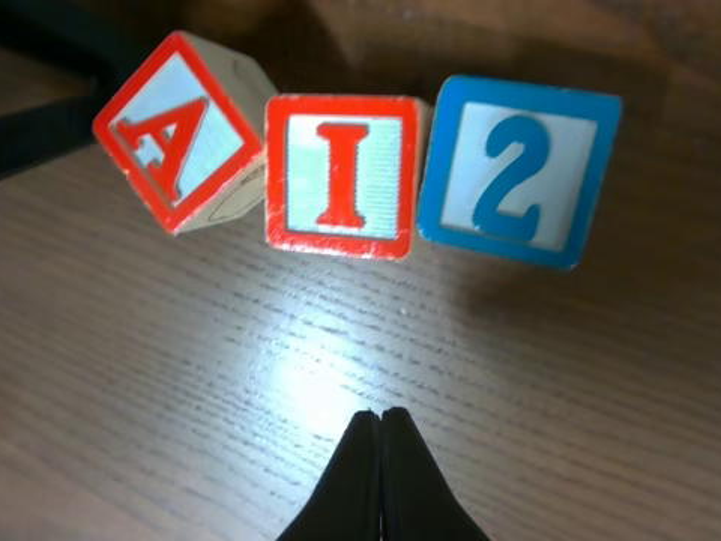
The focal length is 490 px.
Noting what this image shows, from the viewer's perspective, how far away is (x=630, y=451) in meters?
0.120

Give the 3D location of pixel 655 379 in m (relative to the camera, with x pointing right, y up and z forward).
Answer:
(0.071, -0.026, 0.114)

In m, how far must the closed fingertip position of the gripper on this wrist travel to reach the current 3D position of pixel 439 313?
0.042

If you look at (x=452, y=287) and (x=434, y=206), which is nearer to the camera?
(x=434, y=206)

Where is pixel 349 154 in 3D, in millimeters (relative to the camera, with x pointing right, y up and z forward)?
(-2, 22, 90)

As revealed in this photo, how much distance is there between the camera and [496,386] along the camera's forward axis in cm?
12.5

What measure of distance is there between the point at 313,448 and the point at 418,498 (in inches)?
3.52

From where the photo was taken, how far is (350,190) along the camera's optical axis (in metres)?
0.092

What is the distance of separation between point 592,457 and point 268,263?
0.324 ft

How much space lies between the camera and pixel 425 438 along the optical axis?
134mm

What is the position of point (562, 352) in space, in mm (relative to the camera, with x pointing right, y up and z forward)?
(50, -20, 119)

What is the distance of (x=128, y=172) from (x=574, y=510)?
138 millimetres

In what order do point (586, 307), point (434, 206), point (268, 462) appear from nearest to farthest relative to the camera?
point (434, 206)
point (586, 307)
point (268, 462)

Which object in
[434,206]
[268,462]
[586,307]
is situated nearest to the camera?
[434,206]

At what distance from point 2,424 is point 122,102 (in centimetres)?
14.0

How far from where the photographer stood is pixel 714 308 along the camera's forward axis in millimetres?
108

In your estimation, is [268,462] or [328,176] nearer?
[328,176]

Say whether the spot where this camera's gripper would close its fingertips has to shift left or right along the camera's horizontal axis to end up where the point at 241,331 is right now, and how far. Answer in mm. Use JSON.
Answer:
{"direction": "left", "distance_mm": 37}

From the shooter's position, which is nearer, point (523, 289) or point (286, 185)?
point (286, 185)

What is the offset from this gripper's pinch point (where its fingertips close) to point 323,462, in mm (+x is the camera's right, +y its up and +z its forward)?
(-13, -22, 50)

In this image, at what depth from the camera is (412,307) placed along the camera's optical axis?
0.126 meters

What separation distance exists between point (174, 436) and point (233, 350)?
39 mm

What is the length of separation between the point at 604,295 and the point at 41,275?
0.539 feet

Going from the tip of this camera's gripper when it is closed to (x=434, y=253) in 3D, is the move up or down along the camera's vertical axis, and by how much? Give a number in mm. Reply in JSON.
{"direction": "up", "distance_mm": 39}

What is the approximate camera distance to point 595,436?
121 millimetres

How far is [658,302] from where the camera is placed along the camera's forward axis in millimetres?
110

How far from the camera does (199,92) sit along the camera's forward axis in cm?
9.6
